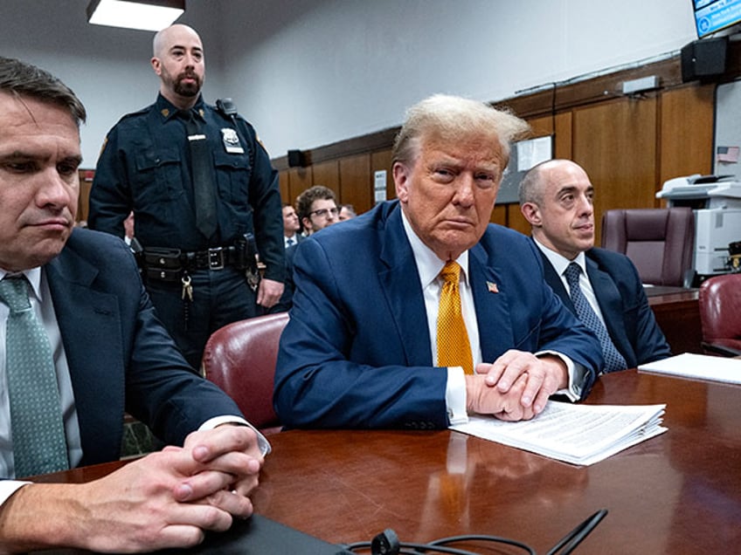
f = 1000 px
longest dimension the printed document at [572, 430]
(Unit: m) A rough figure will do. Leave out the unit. 0.3
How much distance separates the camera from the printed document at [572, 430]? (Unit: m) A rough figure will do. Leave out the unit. 1.4
